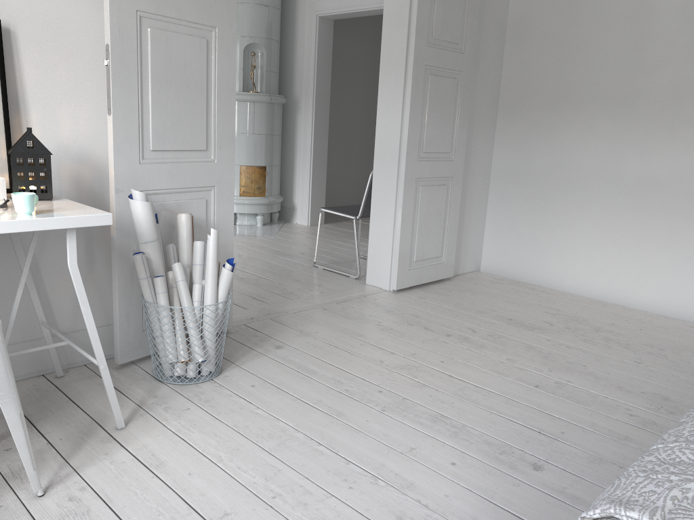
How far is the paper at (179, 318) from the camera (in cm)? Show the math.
Edge pixels: (171, 270), (185, 366)
Actual span ~ 41.4 cm
Apparent span = sqrt((185 - 171)**2 + (366 - 270)**2) = 97 px
Focal length ~ 600 px
Depth = focal length * actual span / apparent span = 600 * 41.4 / 97 = 256.1 cm
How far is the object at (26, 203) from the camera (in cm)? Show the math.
Edge pixels: (11, 199), (38, 199)
Actual span ~ 8.0 cm
Apparent span = 38 - 11 = 27 px
Depth = focal length * actual span / apparent span = 600 * 8.0 / 27 = 177.8 cm
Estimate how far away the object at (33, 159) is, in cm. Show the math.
Edge pixels: (28, 127), (31, 191)
Actual span ~ 22.4 cm
Apparent span = sqrt((31 - 28)**2 + (191 - 127)**2) = 64 px
Depth = focal length * actual span / apparent span = 600 * 22.4 / 64 = 210.0 cm
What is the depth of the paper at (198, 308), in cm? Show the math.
Edge pixels: (200, 283), (194, 377)
Actual span ~ 40.9 cm
Apparent span = sqrt((200 - 194)**2 + (377 - 283)**2) = 94 px
Depth = focal length * actual span / apparent span = 600 * 40.9 / 94 = 261.1 cm
